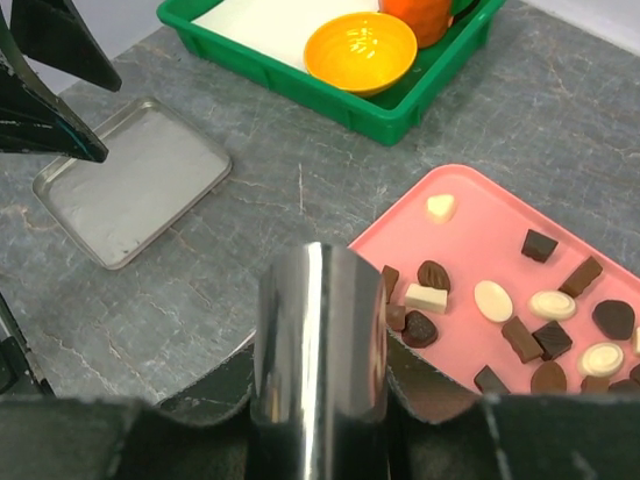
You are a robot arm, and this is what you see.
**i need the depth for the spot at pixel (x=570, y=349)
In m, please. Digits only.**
0.368

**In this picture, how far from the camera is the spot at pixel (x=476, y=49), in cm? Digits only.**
54.8

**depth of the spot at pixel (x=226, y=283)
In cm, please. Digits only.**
45.2

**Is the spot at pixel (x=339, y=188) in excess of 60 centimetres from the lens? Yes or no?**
no

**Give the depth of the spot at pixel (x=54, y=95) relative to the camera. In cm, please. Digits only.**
28.8

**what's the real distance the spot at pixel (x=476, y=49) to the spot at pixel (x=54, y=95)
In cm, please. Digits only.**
46.2

